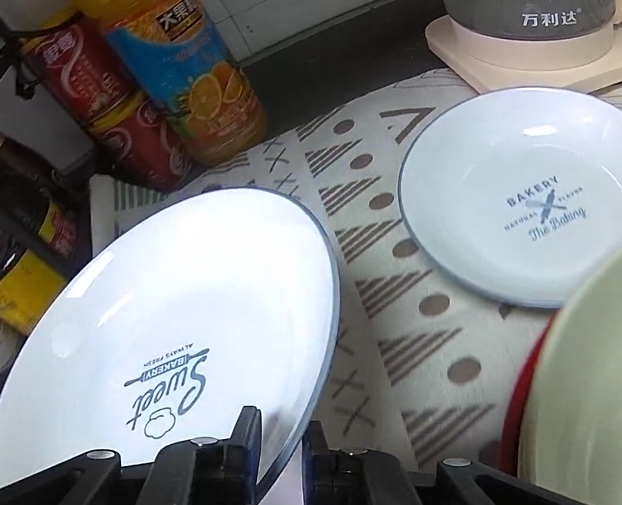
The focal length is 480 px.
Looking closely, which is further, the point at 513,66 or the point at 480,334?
the point at 513,66

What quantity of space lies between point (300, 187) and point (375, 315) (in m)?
0.129

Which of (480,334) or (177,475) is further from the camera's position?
(480,334)

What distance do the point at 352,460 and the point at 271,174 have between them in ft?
0.993

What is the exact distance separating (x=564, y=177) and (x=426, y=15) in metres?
0.231

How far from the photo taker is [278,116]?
1.355ft

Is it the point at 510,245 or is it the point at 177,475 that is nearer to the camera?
the point at 177,475

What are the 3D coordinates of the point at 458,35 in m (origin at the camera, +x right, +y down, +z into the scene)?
(0.118, -0.174, 0.339)

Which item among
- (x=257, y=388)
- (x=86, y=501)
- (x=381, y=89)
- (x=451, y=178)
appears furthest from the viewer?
(x=381, y=89)

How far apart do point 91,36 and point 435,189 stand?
288 millimetres

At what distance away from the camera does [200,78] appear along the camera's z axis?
13.52 inches

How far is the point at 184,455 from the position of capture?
0.086 m

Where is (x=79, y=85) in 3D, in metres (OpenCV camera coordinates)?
(-0.184, -0.141, 0.339)

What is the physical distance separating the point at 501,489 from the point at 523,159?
255 mm

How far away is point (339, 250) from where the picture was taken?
0.998 ft

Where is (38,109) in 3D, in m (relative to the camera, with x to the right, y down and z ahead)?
(-0.241, -0.137, 0.368)

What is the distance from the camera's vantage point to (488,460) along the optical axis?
19.4cm

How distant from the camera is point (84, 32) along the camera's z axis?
12.70 inches

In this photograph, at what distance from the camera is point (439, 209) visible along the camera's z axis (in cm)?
27.2

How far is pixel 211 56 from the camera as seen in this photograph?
343 mm

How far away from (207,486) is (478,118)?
0.281 meters

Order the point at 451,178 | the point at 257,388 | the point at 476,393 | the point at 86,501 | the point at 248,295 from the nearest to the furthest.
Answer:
the point at 86,501
the point at 257,388
the point at 248,295
the point at 476,393
the point at 451,178

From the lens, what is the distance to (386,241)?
0.292 meters
